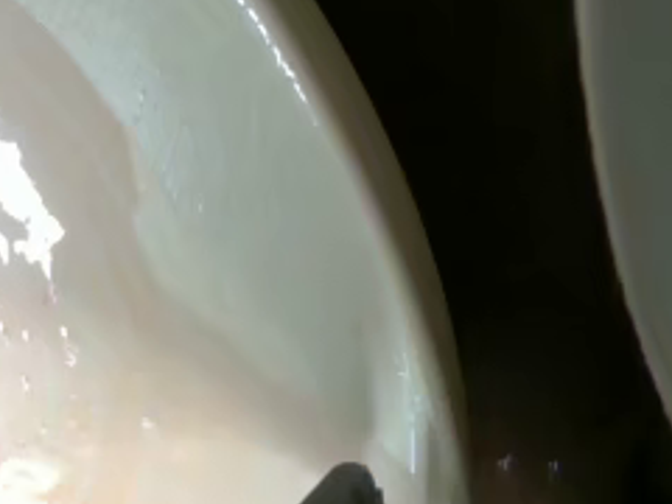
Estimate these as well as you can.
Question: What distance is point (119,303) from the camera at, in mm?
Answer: 112mm

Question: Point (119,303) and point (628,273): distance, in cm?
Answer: 5.9cm

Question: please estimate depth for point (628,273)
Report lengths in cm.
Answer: 8.4cm

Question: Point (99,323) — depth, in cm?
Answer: 11.4cm

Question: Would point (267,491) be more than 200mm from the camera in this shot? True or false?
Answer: false

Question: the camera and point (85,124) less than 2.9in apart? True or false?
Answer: false

